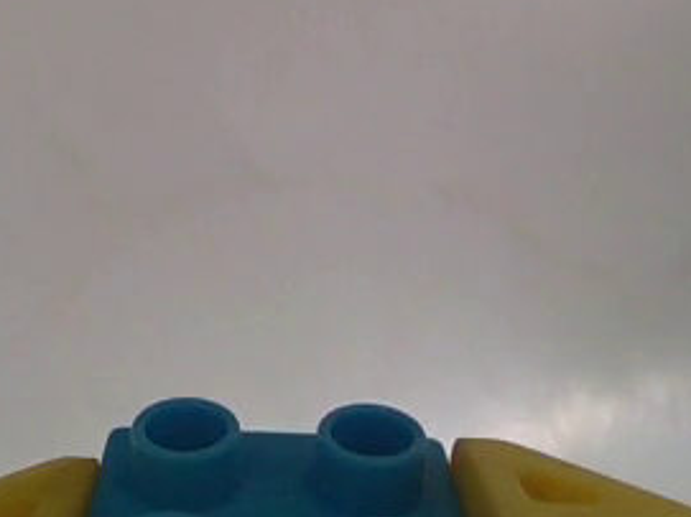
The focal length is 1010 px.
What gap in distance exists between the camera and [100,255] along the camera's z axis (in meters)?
0.216

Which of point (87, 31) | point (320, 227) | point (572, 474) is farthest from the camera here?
point (320, 227)

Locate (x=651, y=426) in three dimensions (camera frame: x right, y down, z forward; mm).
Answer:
(74, 40, 257)

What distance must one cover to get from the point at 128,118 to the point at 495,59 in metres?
0.084

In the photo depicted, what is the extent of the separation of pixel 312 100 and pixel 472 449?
0.138 meters

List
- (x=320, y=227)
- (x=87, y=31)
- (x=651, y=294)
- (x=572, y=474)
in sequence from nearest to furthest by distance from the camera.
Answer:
(x=572, y=474) < (x=87, y=31) < (x=320, y=227) < (x=651, y=294)

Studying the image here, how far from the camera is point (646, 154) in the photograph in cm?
24.2

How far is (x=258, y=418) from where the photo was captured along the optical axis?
0.233 m

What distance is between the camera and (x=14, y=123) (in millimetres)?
206

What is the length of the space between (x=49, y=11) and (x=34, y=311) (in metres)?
0.065

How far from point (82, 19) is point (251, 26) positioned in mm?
36

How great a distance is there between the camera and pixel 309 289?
229 mm

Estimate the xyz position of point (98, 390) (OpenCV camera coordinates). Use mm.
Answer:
(-55, 29, 222)

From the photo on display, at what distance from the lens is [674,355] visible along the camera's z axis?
0.254 metres

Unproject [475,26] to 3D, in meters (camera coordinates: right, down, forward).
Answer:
(0.029, -0.052, 0.225)

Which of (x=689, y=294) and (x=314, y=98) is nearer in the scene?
(x=314, y=98)

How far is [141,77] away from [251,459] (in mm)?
130

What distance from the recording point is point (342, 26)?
8.58 inches

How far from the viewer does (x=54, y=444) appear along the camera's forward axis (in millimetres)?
222

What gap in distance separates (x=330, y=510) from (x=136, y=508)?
0.67 inches

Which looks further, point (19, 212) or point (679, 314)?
point (679, 314)

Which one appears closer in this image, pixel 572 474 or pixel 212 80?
pixel 572 474

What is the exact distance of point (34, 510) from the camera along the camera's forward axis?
80 millimetres
